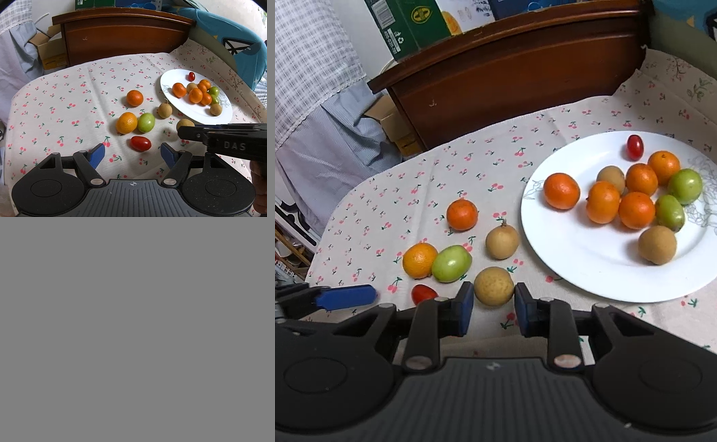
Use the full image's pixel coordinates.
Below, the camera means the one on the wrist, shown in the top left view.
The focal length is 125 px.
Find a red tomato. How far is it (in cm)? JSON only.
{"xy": [140, 143], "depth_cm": 17.5}
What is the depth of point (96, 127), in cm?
19.9
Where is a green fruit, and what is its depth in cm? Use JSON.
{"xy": [146, 122], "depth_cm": 19.3}
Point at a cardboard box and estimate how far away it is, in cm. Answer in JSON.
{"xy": [50, 50], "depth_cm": 38.0}
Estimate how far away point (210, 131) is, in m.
0.114
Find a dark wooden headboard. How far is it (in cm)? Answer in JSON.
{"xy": [125, 35], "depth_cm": 34.7}
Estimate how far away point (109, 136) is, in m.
0.191
